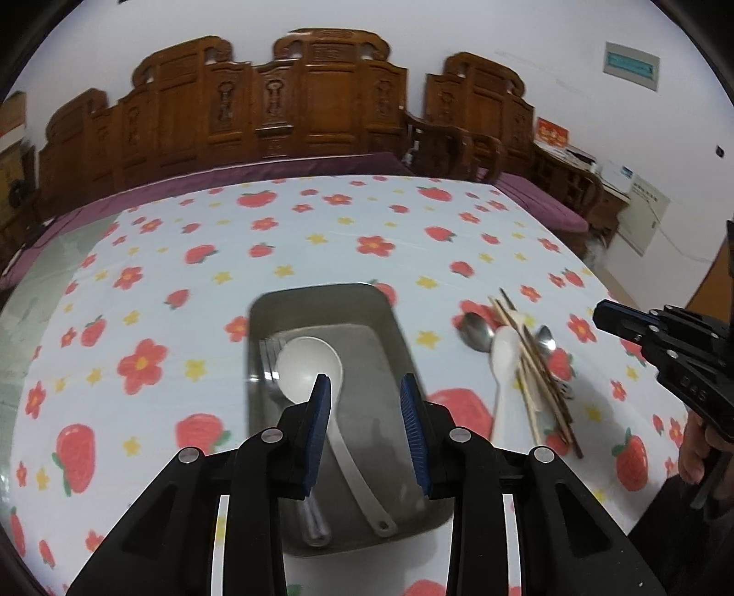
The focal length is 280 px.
**does the metal spoon near (478, 332) sit closer to the lens than the carved wooden bench near (297, 104) does
Answer in JSON.**
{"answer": true}

**is the tablecloth near (322, 238) nearer to camera compared to the rectangular metal tray near (393, 347)
Answer in JSON.**
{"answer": false}

**If you measured from the camera, would the white spoon near (504, 367) or the white ladle near (306, 367) be closer? Answer in JSON.**
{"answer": "white ladle"}

**Which has the larger distance to the camera, the spot at (427, 267) or the metal fork near (269, 363)? Answer in JSON.**
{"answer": "spot at (427, 267)"}

**Pick the nearer of the spot at (397, 162) and the spot at (514, 420). Answer in JSON.**
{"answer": "spot at (514, 420)"}

**Depth check: is the spot at (440, 102) in front of the spot at (564, 153) from the camera's point of view? Answer in JSON.**
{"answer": true}

**Compute the depth of the spot at (287, 441) in camera coordinates. Give it in millimetres. Answer in JSON.**
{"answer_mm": 79}

**How far is it from the metal fork near (269, 363) over to the white ladle near (306, 367) in millimetres? Answer in JSON.**
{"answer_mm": 46}

